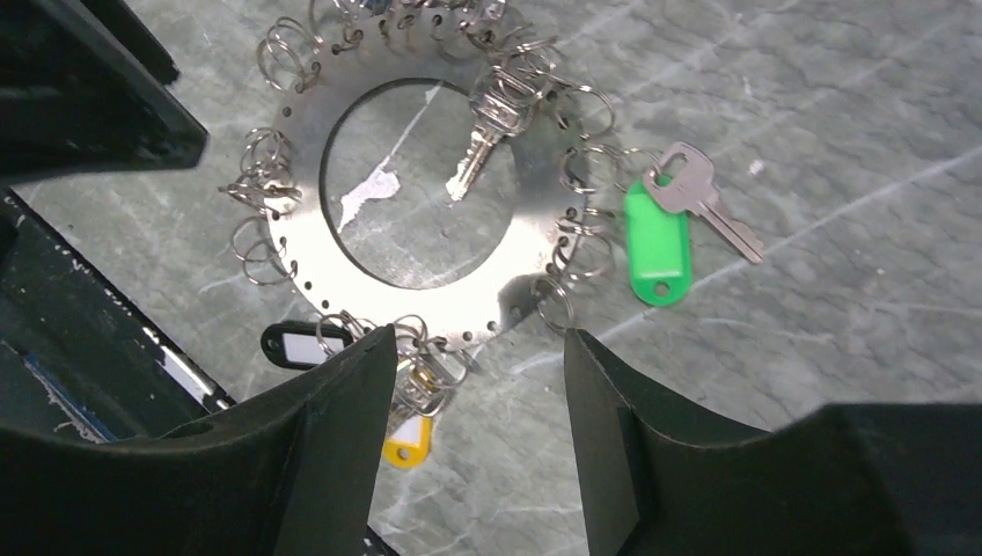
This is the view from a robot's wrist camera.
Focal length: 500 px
Prompt: Would the gripper have to move left or right to meet the bare key at 690,194?
Response: right

Prompt: The green-tagged key at 659,263, left or right of the fingertips, and how much in m?
Response: right: 0.065 metres

